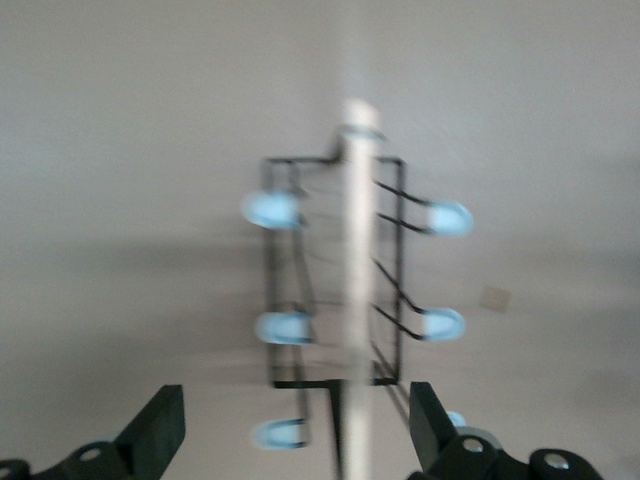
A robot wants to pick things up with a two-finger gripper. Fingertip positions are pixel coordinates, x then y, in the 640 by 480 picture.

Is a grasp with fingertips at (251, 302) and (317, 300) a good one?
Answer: No

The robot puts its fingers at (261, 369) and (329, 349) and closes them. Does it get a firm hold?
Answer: No

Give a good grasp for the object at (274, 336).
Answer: [[282, 300], [288, 347]]

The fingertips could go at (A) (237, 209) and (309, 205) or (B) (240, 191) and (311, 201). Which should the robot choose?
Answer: A

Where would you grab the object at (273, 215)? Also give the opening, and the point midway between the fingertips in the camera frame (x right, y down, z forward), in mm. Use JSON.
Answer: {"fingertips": [[273, 236], [275, 184]], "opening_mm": 48, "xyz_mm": [-46, -32, 367]}

